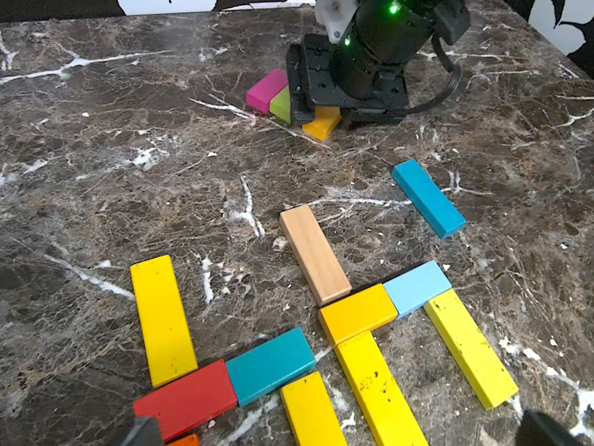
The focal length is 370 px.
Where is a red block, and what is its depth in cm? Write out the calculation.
Pixel: (186, 399)
Edge pixels: (176, 381), (198, 425)
Apparent size = sqrt((198 - 176)^2 + (425 - 381)^2) = 49 px
Physical size: about 3.1 cm
Depth = focal length * physical size / apparent size = 370 * 3.1 / 49 = 23.4 cm
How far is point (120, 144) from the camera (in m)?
0.368
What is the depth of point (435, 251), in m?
0.367
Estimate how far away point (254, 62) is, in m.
0.480
